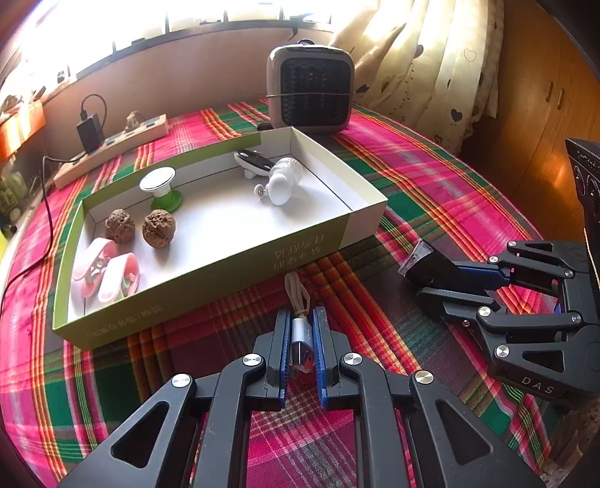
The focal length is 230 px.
Question: Hey, which is nearer the camera, the spot at (330,67) or the spot at (118,160)?
Answer: The spot at (330,67).

Question: Which sits further from the lens, the spot at (167,150) or the spot at (452,140)?
Answer: The spot at (452,140).

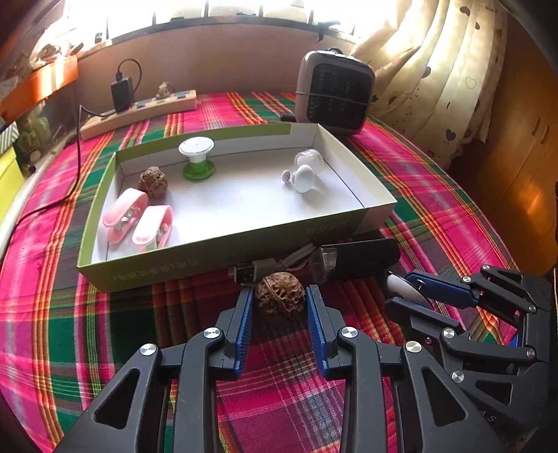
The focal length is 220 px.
Question: Hey, which is nearer the camera, the spot at (226,194) or the spot at (304,406)?
Answer: The spot at (304,406).

Question: Which sits further from the lens, the spot at (439,213) or the spot at (176,342)?
Answer: The spot at (439,213).

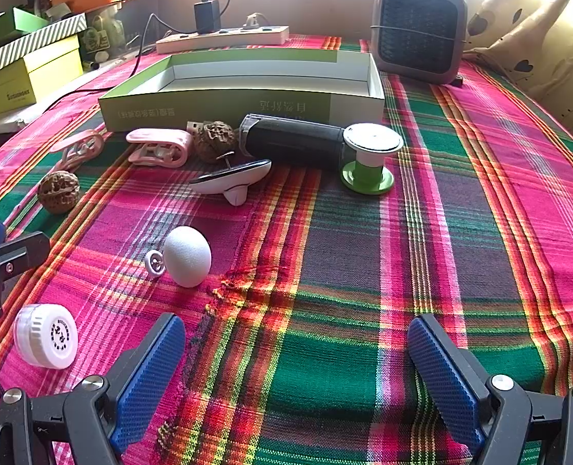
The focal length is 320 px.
Question: Hey, which is nearer the camera, the spot at (171,178) or the spot at (524,123)?
Answer: The spot at (171,178).

Question: Which sits further from the lens, the spot at (319,345) or the spot at (491,385)?
Answer: The spot at (319,345).

